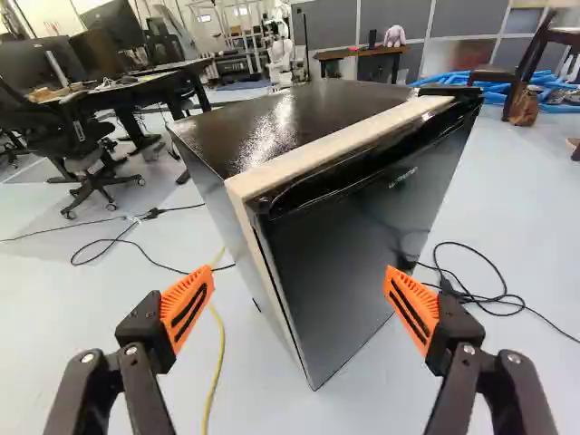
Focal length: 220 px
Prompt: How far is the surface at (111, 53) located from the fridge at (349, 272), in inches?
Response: Around 90.3 inches, point to point.

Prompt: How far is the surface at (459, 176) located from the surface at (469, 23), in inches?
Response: Around 94.3 inches, point to point.

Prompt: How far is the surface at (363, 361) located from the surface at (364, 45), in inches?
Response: Around 137.1 inches, point to point.

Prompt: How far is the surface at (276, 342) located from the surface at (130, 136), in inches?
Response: Around 126.8 inches, point to point.

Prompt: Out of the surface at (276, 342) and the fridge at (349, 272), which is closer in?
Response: The fridge at (349, 272), by the look of it.

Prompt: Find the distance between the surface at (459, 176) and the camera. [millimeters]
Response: Maybe 1588 millimeters.

